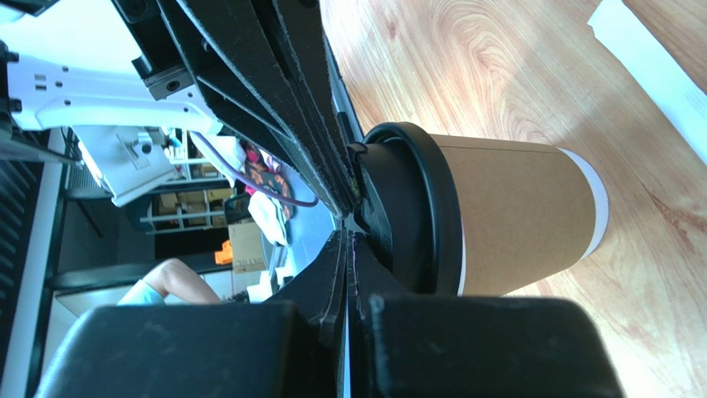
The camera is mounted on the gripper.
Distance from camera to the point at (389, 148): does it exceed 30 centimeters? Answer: no
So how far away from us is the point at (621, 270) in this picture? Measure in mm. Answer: 156 millimeters
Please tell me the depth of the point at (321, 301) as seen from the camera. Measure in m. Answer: 0.077 meters
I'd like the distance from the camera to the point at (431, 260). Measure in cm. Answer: 12.0 centimeters
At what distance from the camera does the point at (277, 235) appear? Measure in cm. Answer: 89.2 centimeters
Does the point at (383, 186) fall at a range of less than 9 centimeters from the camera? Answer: no
